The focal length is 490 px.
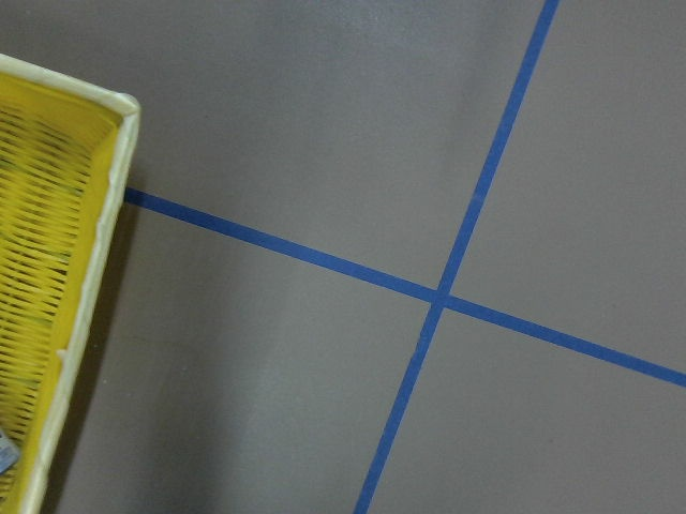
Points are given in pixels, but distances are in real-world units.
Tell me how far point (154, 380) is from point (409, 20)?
0.311 meters

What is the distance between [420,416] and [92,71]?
33.8 cm

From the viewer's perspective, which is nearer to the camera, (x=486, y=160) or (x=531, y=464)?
(x=486, y=160)

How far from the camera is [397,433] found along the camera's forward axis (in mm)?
379

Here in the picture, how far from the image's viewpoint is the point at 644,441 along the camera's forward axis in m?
0.405

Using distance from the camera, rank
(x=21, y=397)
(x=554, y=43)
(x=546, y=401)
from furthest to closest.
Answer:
(x=546, y=401) → (x=554, y=43) → (x=21, y=397)

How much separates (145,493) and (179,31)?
0.326 meters

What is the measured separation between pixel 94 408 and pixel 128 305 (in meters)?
0.077

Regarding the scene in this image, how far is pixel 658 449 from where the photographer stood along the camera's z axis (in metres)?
0.407

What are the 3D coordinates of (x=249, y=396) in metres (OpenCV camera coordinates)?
(-0.069, 0.103, 0.361)

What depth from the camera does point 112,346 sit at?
343mm

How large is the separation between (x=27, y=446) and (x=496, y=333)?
33.2 centimetres

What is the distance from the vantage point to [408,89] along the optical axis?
0.353 metres

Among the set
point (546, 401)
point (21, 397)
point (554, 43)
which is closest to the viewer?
point (21, 397)

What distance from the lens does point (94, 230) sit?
0.895 ft

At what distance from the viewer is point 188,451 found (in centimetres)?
35.8

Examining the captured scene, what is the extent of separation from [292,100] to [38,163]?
17.2cm

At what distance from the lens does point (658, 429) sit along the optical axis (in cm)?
40.5

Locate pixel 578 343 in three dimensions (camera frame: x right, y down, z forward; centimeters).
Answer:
(18.5, 6.9, 38.9)

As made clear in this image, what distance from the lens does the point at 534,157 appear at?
369 millimetres

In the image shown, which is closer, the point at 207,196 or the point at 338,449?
the point at 207,196

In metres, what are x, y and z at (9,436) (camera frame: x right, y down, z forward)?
(-0.225, 0.122, 0.331)

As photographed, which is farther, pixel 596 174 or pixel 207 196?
pixel 596 174
